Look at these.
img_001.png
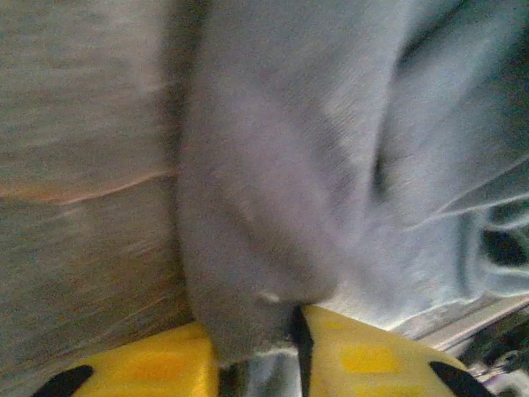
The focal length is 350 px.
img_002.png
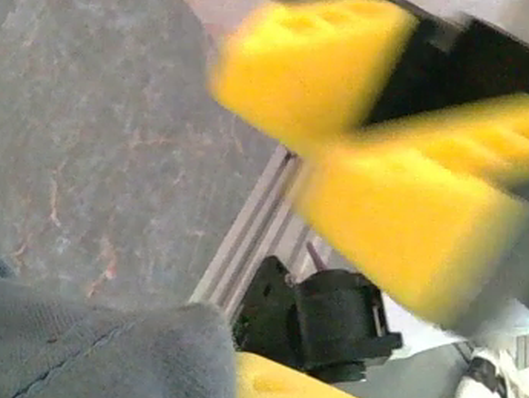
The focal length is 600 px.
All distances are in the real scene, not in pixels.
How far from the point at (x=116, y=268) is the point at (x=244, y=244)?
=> roughly 6.7 inches
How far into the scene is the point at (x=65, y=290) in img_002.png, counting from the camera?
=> roughly 17.6 inches
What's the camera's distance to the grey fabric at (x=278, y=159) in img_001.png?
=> roughly 2.7 inches
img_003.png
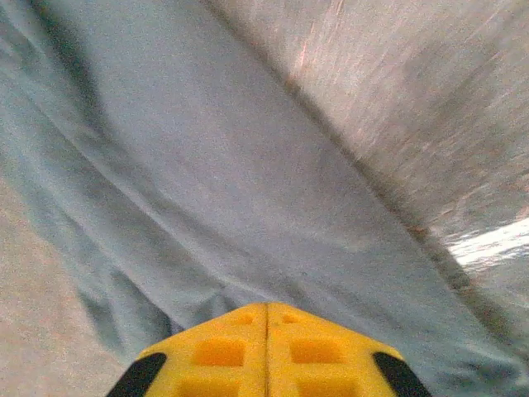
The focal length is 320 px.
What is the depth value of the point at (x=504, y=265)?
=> roughly 4.6 inches
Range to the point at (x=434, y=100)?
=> roughly 4.4 inches
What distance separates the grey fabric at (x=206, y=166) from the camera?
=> roughly 6.4 inches
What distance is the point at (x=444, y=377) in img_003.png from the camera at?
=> roughly 5.2 inches
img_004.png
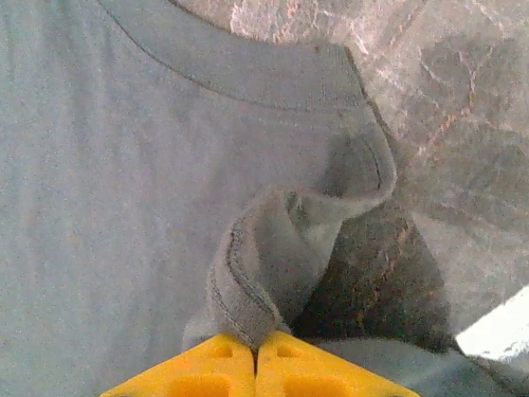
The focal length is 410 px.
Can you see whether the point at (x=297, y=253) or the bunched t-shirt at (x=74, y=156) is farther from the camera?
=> the bunched t-shirt at (x=74, y=156)
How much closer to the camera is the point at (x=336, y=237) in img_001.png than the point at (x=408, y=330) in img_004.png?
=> 3.5 inches
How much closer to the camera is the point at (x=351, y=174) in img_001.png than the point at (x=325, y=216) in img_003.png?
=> 2.4 inches
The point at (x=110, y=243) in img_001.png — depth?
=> roughly 2.6 inches
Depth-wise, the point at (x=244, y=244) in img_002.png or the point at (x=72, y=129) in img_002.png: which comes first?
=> the point at (x=72, y=129) in img_002.png
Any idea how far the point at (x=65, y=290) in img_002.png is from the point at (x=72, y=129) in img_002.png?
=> roughly 5.5 inches
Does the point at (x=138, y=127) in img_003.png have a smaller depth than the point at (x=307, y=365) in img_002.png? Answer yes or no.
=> yes
